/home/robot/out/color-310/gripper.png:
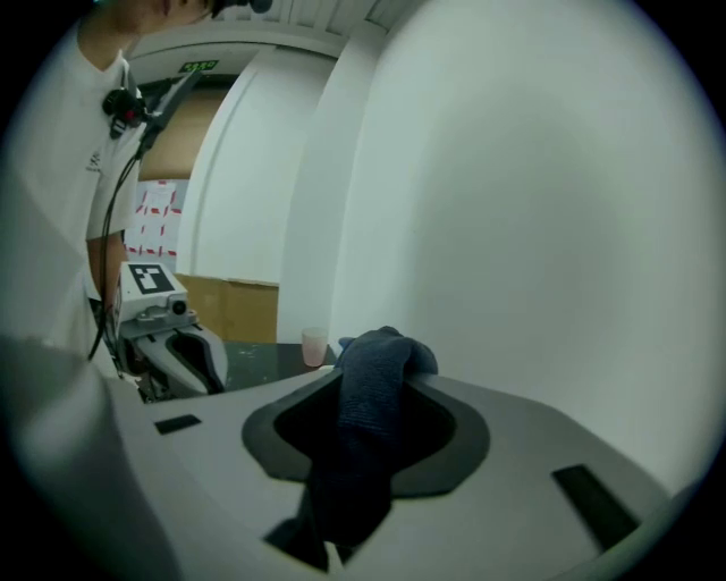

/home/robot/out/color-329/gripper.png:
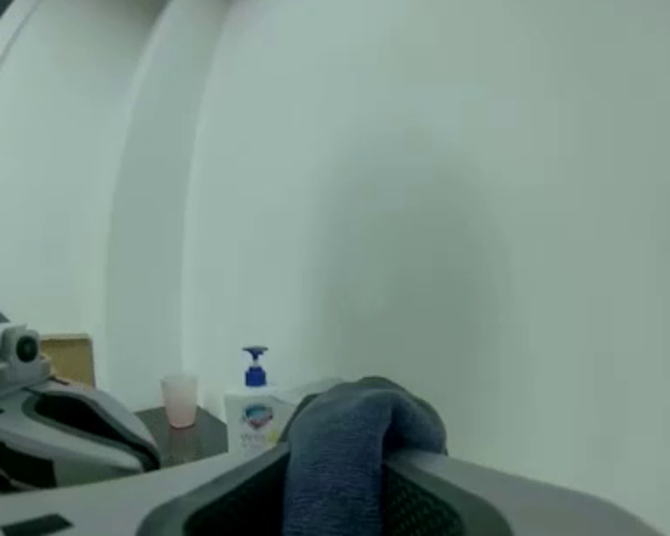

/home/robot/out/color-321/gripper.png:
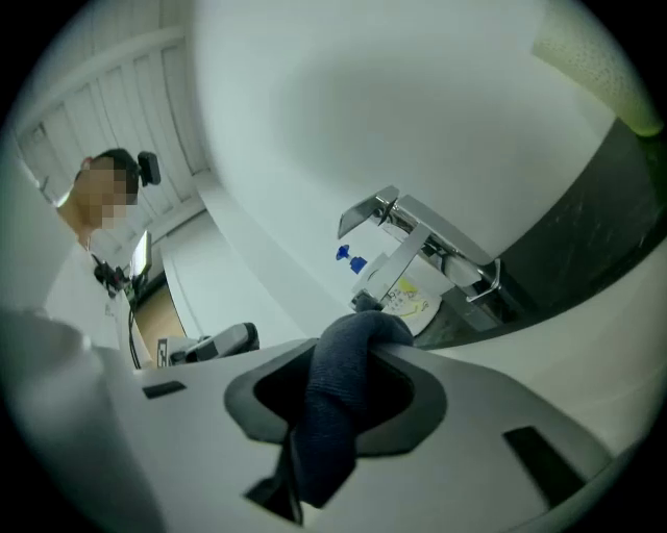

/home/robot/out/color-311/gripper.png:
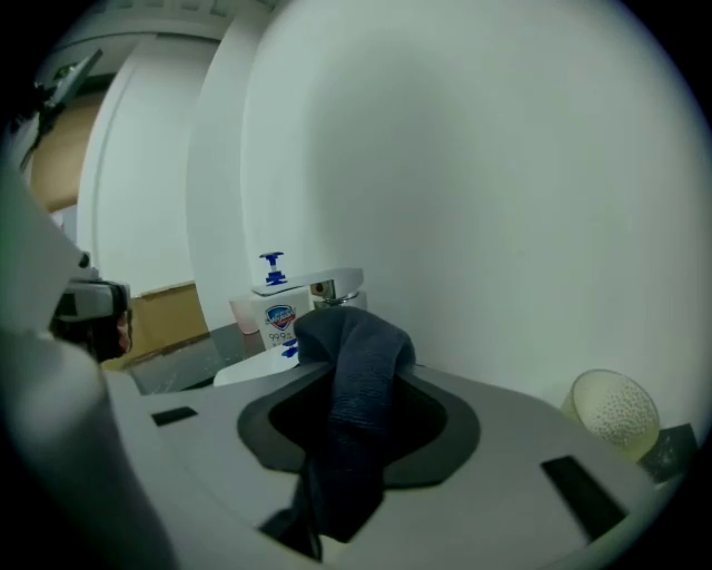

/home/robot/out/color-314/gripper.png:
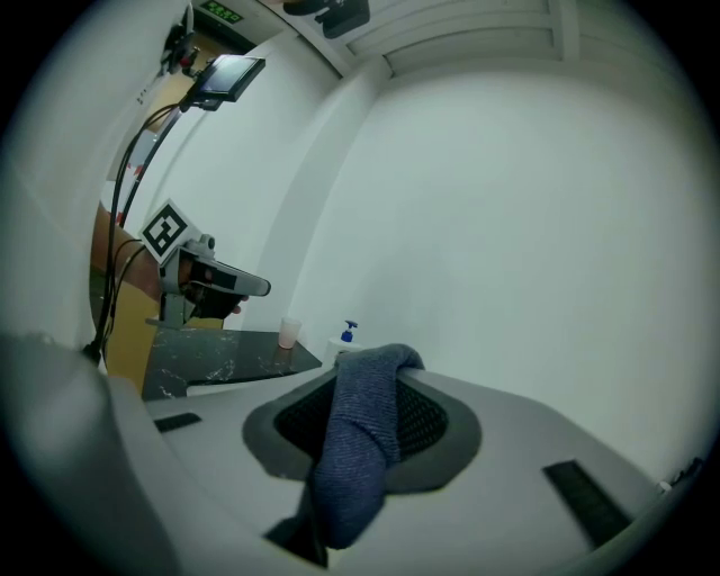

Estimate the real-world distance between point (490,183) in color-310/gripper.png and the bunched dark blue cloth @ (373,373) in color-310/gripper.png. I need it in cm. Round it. Just about 21 cm.
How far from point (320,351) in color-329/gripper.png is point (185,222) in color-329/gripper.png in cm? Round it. Best guess: 57 cm.
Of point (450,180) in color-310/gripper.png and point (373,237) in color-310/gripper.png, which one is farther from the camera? Point (373,237) in color-310/gripper.png, I'd say.
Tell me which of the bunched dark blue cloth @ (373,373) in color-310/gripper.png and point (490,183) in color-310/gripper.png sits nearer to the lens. The bunched dark blue cloth @ (373,373) in color-310/gripper.png is closest.
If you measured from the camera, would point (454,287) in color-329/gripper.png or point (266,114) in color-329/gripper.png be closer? Point (454,287) in color-329/gripper.png is nearer the lens.
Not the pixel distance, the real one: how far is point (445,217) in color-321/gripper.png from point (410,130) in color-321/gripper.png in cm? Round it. 13 cm
